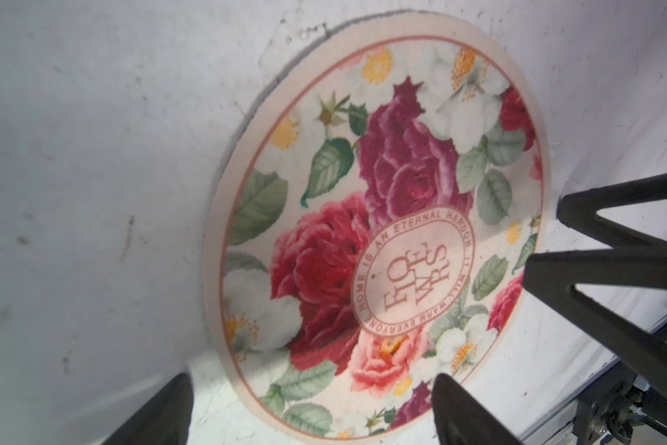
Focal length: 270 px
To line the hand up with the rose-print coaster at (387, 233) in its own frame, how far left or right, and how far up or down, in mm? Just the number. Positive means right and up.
[29, 39]
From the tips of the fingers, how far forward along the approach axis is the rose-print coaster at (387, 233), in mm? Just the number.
37
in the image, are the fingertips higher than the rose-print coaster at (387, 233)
no
